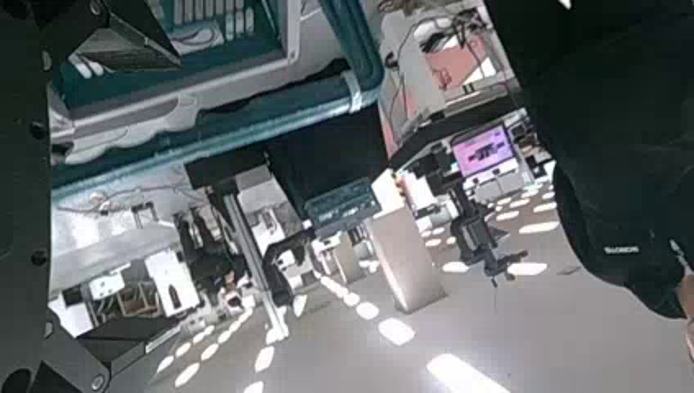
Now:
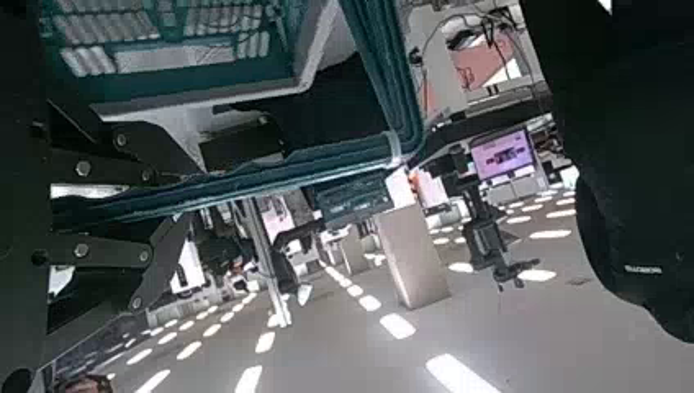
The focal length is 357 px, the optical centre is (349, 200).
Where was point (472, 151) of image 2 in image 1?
[453, 149]
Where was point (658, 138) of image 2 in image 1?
[623, 121]
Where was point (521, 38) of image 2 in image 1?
[491, 37]
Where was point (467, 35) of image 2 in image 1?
[439, 37]
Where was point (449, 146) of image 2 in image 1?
[431, 145]
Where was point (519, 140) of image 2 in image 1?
[498, 135]
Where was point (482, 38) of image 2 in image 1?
[454, 39]
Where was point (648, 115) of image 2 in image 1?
[612, 100]
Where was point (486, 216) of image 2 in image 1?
[473, 213]
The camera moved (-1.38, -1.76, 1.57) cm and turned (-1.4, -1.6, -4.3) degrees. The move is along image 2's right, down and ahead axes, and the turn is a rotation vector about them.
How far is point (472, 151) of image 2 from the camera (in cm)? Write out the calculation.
In image 1: (453, 149)
Lens distortion: small
With the camera's turn undone = (453, 149) rotated by (1.4, 1.6, 4.3) degrees = (468, 148)
Parallax in x = 468 - 472 = -4 px, too small to triangulate
Depth by eye ≈ 186.9 cm
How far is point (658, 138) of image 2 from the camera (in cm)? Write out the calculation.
In image 1: (623, 121)
Lens distortion: small
With the camera's turn undone = (623, 121) rotated by (1.4, 1.6, 4.3) degrees = (646, 132)
Parallax in x = 646 - 658 = -12 px
Pixels from centre = 646 - 349 = 297 px
Depth = (focal length × move right - pixels from centre × move ahead) / parallax = (357 × (-1.38) - 297 × 1.57) / (-12) = (-492.66 - 466.29) / (-12) = -958.95 / (-12) = 79.9 cm
